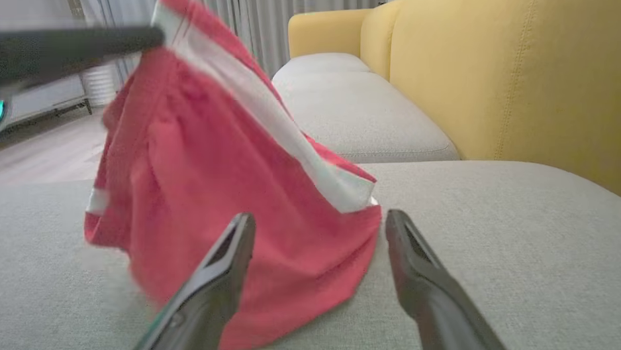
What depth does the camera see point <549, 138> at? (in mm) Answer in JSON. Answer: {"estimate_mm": 576}
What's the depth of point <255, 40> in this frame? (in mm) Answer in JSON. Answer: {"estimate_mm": 3534}
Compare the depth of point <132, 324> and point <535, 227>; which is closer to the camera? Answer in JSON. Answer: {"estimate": "point <132, 324>"}
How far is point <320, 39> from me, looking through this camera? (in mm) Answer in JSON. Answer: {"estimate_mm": 2734}
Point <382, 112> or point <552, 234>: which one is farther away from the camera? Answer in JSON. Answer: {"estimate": "point <382, 112>"}
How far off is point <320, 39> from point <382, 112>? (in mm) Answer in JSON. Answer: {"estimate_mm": 2102}
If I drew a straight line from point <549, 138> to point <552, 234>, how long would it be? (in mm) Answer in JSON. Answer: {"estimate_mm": 356}
